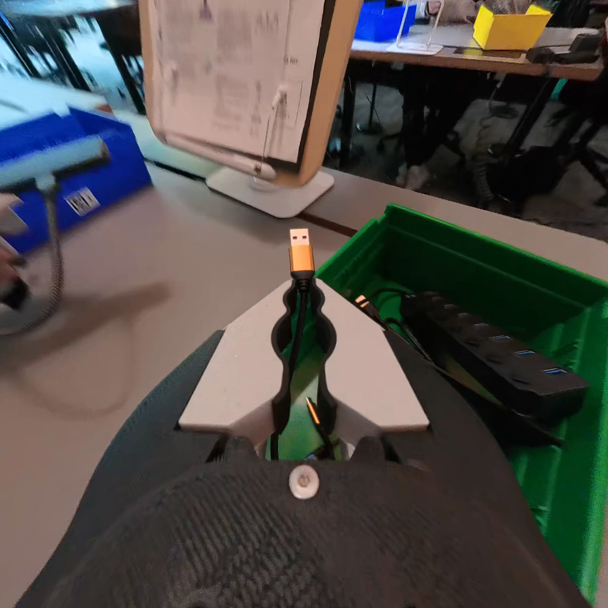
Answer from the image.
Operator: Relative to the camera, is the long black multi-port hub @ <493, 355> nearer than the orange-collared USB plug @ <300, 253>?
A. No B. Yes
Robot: A
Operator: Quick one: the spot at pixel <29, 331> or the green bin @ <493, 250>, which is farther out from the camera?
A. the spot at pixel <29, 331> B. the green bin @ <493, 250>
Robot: A
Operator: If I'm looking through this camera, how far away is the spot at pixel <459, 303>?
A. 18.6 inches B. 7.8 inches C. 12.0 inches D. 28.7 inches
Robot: C
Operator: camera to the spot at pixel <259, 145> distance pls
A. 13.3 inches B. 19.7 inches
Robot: A
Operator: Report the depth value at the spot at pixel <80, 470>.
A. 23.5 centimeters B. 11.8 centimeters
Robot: A
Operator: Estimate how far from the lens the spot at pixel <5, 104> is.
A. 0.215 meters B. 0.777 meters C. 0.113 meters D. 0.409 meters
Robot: B
